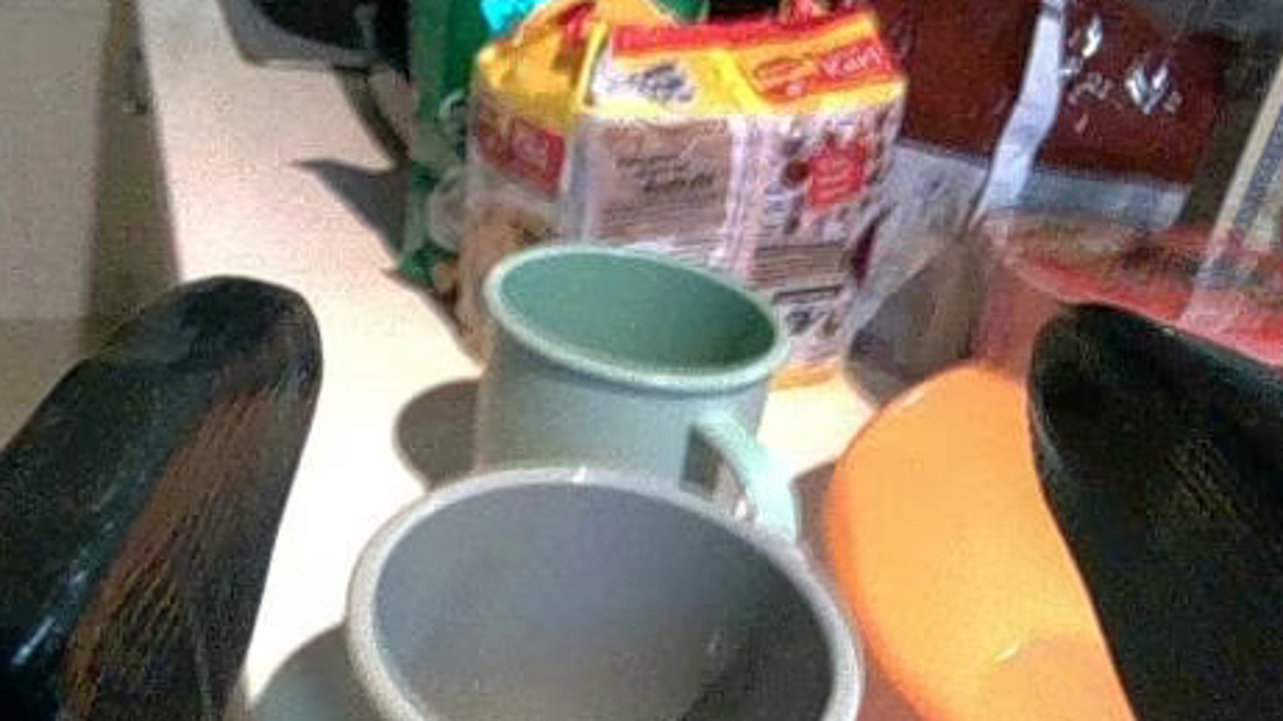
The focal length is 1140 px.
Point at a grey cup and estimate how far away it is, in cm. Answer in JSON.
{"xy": [608, 677], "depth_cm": 23.1}
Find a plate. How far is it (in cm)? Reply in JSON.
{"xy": [992, 677], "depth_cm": 28.1}
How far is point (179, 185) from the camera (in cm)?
53.5
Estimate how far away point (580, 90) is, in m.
0.352
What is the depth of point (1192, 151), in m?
0.435
